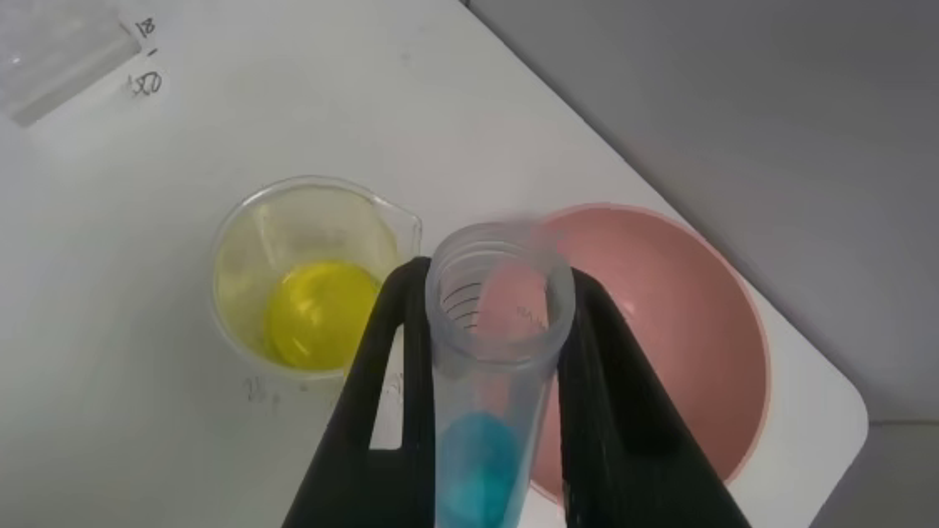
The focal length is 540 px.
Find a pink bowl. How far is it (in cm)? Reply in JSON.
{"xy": [674, 285], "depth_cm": 29.4}
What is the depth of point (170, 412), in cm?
28.6
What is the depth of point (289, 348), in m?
0.30
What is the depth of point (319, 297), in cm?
30.7
